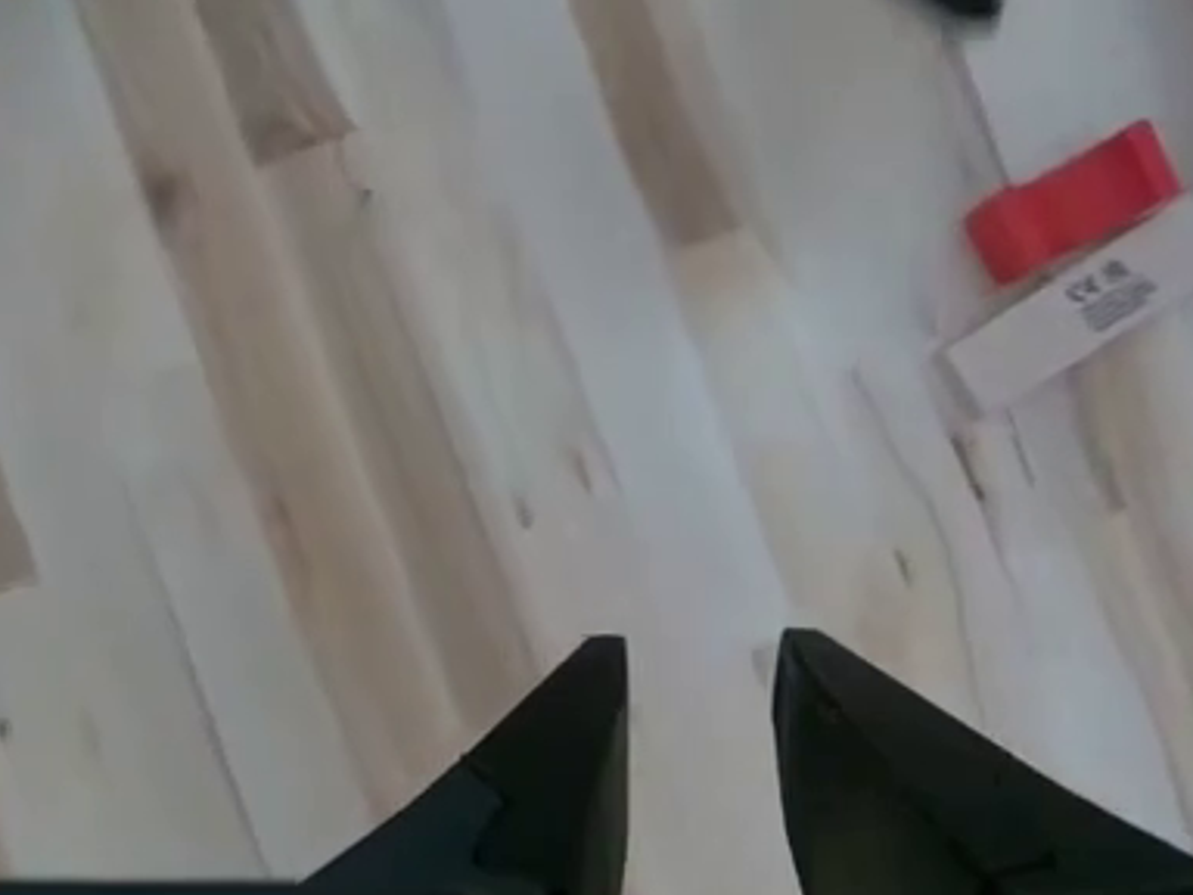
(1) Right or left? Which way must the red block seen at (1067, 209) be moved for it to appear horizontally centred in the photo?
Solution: left
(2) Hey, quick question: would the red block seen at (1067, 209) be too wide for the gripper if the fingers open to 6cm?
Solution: no
